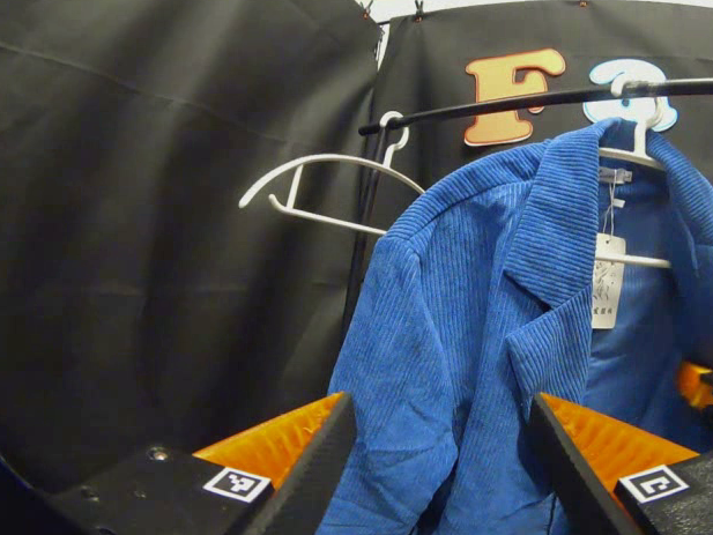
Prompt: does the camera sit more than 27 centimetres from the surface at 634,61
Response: Yep.

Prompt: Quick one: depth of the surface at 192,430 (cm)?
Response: 65.5

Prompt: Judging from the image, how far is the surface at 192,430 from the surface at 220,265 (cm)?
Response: 40.4

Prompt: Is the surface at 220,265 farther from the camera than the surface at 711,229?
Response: Yep.

